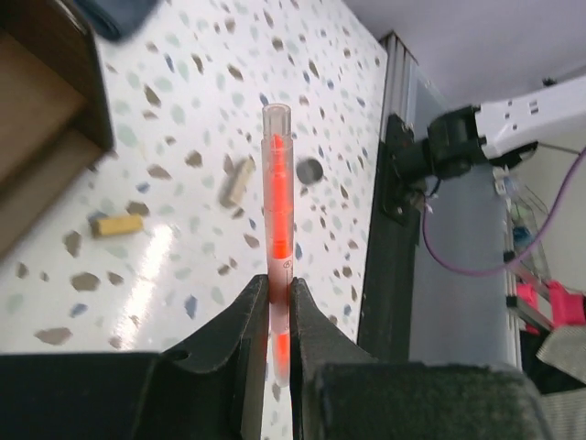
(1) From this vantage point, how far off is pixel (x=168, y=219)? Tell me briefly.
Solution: Roughly 12.7 inches from the viewpoint.
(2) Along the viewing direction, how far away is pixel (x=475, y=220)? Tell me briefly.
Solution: Looks like 31.5 inches.
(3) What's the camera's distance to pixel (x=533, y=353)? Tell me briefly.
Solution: 34.2 inches, roughly.
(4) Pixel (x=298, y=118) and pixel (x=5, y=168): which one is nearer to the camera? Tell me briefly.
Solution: That's pixel (x=5, y=168).
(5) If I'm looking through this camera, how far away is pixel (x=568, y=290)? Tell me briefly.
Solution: 40.5 inches or so.
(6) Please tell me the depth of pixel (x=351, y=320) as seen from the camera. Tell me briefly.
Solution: I'd estimate 18.2 inches.
